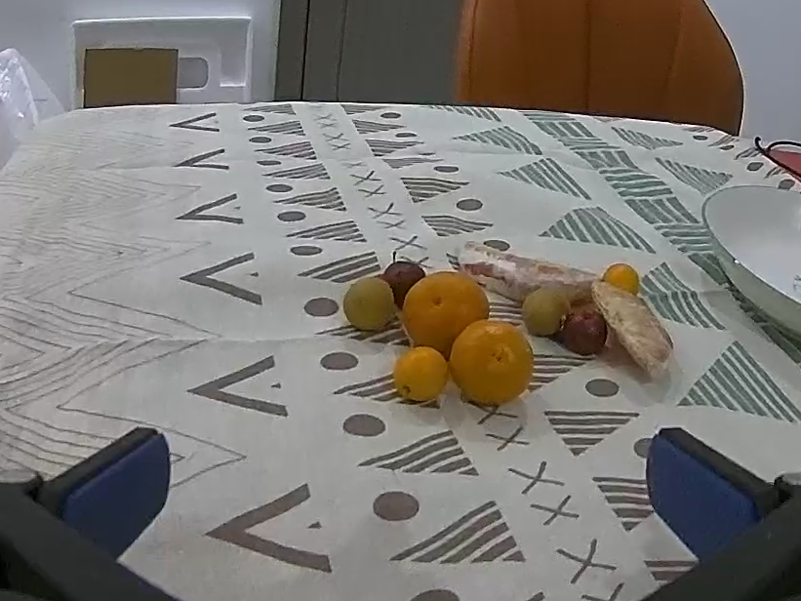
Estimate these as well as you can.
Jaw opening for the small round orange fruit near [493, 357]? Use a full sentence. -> To grasp the small round orange fruit near [493, 357], the gripper must open about 3.7 centimetres.
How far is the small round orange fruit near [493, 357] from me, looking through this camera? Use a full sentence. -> The distance between the lens and the small round orange fruit near [493, 357] is 31.2 centimetres.
